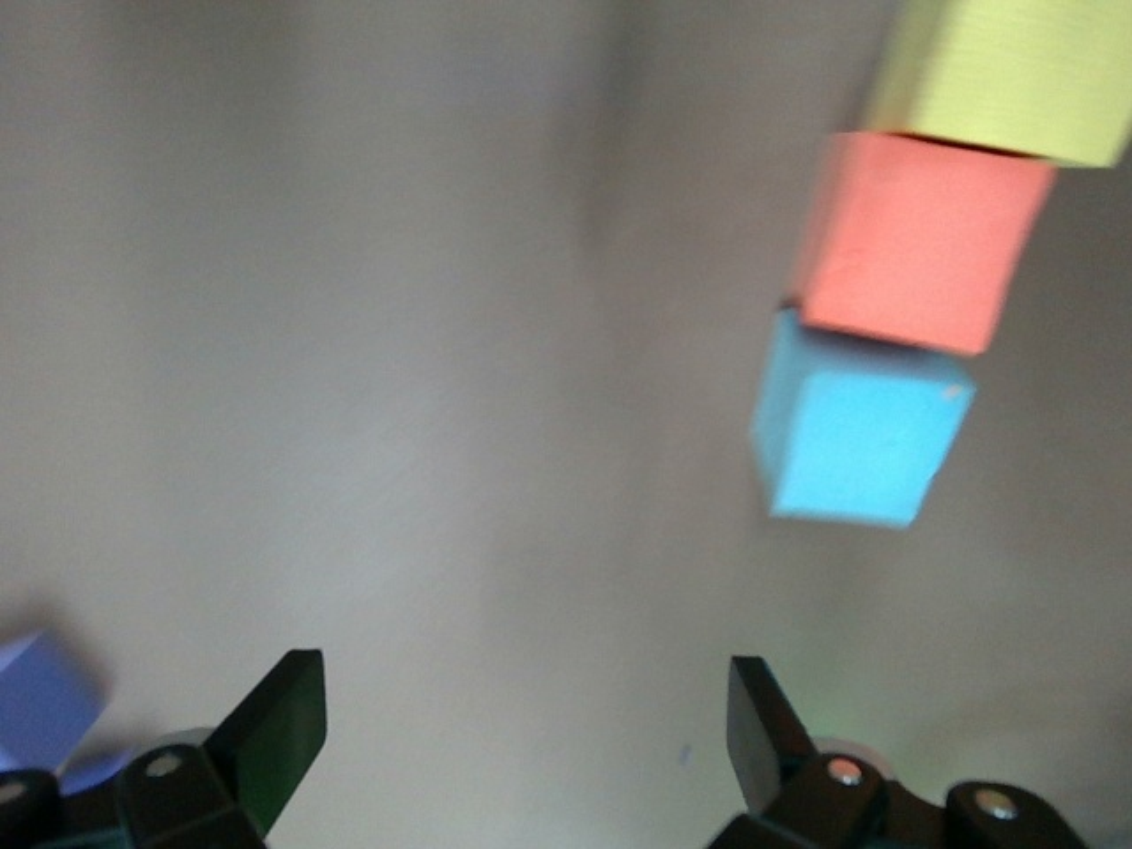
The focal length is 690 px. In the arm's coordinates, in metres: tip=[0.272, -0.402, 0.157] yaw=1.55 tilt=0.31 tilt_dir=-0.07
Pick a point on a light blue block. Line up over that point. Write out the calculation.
Light blue block: pixel (858, 416)
Going straight down, the gripper lands at: (553, 426)
Offset right in the picture ≈ 0.116 m
Offset up in the picture ≈ 0.026 m
Picture right, in the arm's axes = (cos(yaw), sin(yaw)) = (cos(1.55), sin(1.55)) = (0.021, 1.000)
Picture up, in the arm's axes = (-sin(yaw), cos(yaw)) = (-1.000, 0.021)
Move = offset right × picture right + offset up × picture up = 0.116 × (0.021, 1.000) + 0.026 × (-1.000, 0.021) = (-0.024, 0.117) m
Goal = tip + move = (0.272, -0.402) + (-0.024, 0.117) = (0.248, -0.285) m
Length of the move = √((-0.024)² + 0.117²) = 0.119 m
Lined up to begin with (within 0.02 m)? 0.119 ≥ 0.02, so no
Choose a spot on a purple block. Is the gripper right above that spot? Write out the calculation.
Purple block: pixel (48, 703)
Going straight down, the gripper lands at: (553, 426)
Offset right in the picture ≈ -0.276 m
Offset up in the picture ≈ -0.150 m
Picture right, in the arm's axes = (cos(yaw), sin(yaw)) = (cos(1.55), sin(1.55)) = (0.021, 1.000)
Picture up, in the arm's axes = (-sin(yaw), cos(yaw)) = (-1.000, 0.021)
Move = offset right × picture right + offset up × picture up = -0.276 × (0.021, 1.000) + (-0.150) × (-1.000, 0.021) = (0.144, -0.279) m
Goal = tip + move = (0.272, -0.402) + (0.144, -0.279) = (0.416, -0.681) m
Length of the move = √(0.144² + (-0.279)²) = 0.314 m
Lined up (within 0.02 m)? 0.314 ≥ 0.02, so no
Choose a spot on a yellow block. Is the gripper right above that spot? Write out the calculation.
Yellow block: pixel (1009, 75)
Going straight down, the gripper lands at: (553, 426)
Offset right in the picture ≈ 0.140 m
Offset up in the picture ≈ 0.138 m
Picture right, in the arm's axes = (cos(yaw), sin(yaw)) = (cos(1.55), sin(1.55)) = (0.021, 1.000)
Picture up, in the arm's axes = (-sin(yaw), cos(yaw)) = (-1.000, 0.021)
Move = offset right × picture right + offset up × picture up = 0.140 × (0.021, 1.000) + 0.138 × (-1.000, 0.021) = (-0.135, 0.143) m
Goal = tip + move = (0.272, -0.402) + (-0.135, 0.143) = (0.137, -0.259) m
Length of the move = √((-0.135)² + 0.143²) = 0.197 m
Lined up (within 0.02 m)? 0.197 ≥ 0.02, so no
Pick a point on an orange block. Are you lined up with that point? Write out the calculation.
Orange block: pixel (922, 221)
Going straight down, the gripper lands at: (553, 426)
Offset right in the picture ≈ 0.125 m
Offset up in the picture ≈ 0.097 m
Picture right, in the arm's axes = (cos(yaw), sin(yaw)) = (cos(1.55), sin(1.55)) = (0.021, 1.000)
Picture up, in the arm's axes = (-sin(yaw), cos(yaw)) = (-1.000, 0.021)
Move = offset right × picture right + offset up × picture up = 0.125 × (0.021, 1.000) + 0.097 × (-1.000, 0.021) = (-0.094, 0.127) m
Goal = tip + move = (0.272, -0.402) + (-0.094, 0.127) = (0.178, -0.275) m
Length of the move = √((-0.094)² + 0.127²) = 0.158 m
Lined up (within 0.02 m)? 0.158 ≥ 0.02, so no
